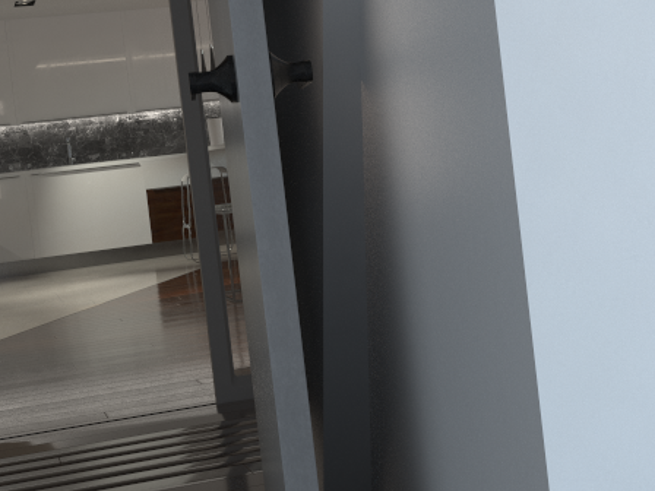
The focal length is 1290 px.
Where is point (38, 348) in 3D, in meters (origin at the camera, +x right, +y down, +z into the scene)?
(-1.52, 0.54, 6.81)

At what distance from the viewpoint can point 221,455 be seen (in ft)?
12.6

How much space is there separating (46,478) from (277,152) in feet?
8.32

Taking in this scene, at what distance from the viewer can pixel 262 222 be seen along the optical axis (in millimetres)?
1536

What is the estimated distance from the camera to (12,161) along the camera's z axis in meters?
12.9

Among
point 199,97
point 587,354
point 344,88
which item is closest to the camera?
point 587,354

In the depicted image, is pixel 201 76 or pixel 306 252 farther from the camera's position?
pixel 306 252

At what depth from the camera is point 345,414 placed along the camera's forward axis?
218cm

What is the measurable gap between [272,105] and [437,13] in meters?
0.40

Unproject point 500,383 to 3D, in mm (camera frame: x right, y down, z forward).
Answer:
(148, 117, 1105)

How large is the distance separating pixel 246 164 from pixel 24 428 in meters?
3.30

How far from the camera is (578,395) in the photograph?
3.21ft

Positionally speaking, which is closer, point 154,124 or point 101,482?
point 101,482

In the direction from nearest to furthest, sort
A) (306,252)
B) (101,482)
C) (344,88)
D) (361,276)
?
(344,88) → (361,276) → (306,252) → (101,482)

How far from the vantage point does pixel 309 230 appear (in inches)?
81.2

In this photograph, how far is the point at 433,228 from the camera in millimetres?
1341

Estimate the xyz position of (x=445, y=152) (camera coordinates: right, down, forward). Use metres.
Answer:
(0.11, -0.09, 1.22)

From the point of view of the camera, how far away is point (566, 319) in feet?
3.19

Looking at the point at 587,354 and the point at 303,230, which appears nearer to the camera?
the point at 587,354

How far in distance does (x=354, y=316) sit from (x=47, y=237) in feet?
35.2

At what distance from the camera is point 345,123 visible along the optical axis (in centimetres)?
181

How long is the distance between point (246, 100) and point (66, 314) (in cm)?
700

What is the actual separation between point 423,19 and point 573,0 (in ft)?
1.00
